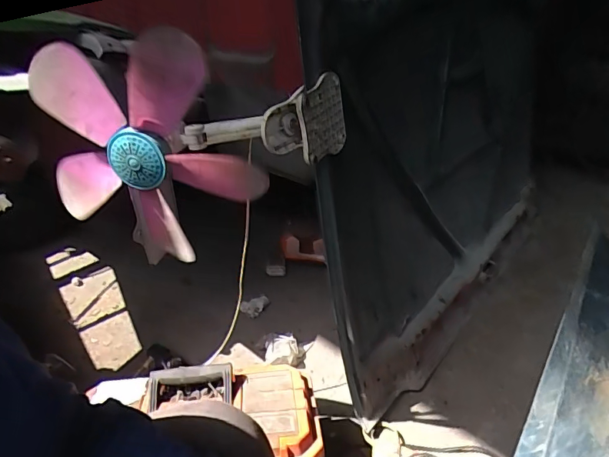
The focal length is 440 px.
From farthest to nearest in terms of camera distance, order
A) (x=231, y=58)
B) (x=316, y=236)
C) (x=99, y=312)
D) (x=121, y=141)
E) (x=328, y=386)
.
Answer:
(x=316, y=236), (x=99, y=312), (x=328, y=386), (x=231, y=58), (x=121, y=141)

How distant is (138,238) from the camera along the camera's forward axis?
82.0cm

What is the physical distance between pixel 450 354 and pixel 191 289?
747 mm

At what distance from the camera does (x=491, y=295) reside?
1360 mm

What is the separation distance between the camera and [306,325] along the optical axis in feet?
3.807

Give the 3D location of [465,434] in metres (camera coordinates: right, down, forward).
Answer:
(0.323, 0.413, 0.877)

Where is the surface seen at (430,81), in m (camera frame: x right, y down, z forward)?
(0.294, -0.342, 1.020)

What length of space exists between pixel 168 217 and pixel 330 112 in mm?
259

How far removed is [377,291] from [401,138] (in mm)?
429

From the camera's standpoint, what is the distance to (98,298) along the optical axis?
124.0cm

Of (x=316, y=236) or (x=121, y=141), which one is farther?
(x=316, y=236)

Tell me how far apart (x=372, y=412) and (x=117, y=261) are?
924 mm

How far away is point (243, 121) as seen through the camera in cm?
57.1

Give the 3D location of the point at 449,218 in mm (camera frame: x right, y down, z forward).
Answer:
(389, -28, 1173)

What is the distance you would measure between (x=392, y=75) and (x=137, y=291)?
0.936m

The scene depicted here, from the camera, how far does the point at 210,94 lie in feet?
3.470

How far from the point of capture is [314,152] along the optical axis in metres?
0.560

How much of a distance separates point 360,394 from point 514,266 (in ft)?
3.085

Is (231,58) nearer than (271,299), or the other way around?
(231,58)

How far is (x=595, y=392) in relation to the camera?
0.309m

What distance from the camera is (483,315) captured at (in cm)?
127.2

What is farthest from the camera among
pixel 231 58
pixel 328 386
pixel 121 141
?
pixel 328 386

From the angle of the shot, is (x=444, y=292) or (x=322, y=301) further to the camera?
(x=322, y=301)
